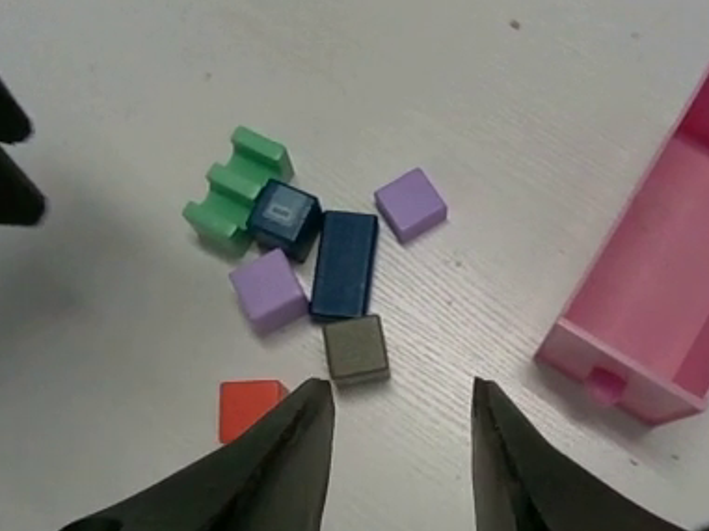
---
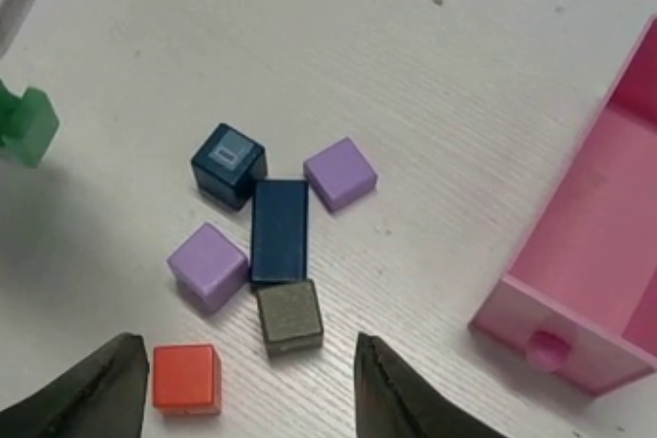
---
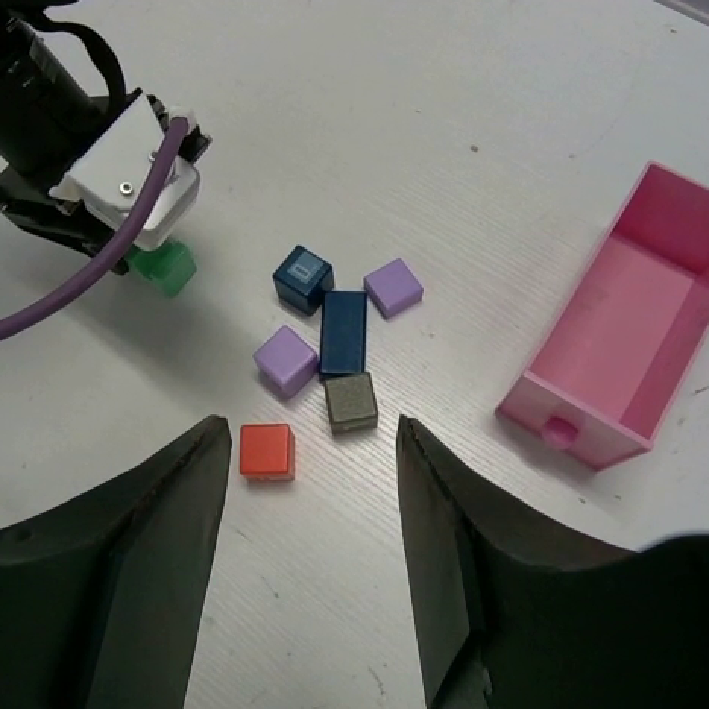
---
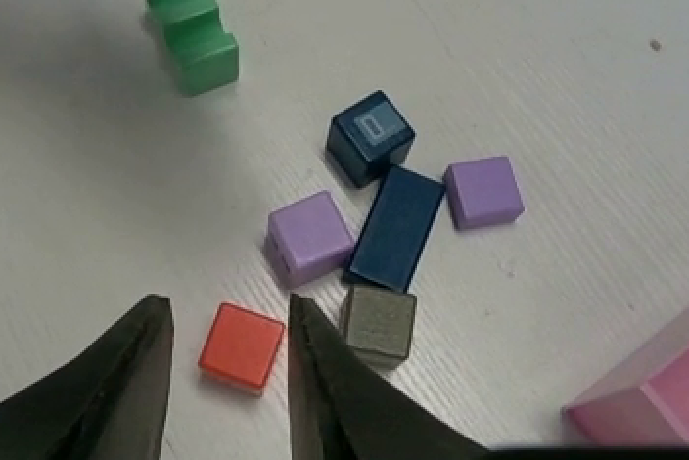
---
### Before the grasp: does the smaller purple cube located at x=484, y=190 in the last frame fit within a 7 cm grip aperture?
yes

